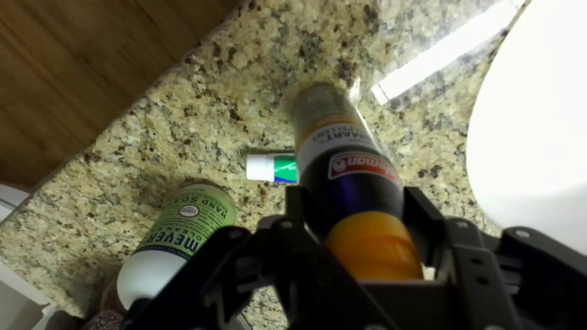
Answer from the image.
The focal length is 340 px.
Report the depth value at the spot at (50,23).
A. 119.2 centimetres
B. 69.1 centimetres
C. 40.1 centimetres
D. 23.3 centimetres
A. 119.2 centimetres
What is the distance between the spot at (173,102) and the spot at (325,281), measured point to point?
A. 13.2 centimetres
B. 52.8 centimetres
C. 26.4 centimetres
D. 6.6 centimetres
C. 26.4 centimetres
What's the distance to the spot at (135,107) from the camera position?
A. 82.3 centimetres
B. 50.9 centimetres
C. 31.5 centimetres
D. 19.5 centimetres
C. 31.5 centimetres
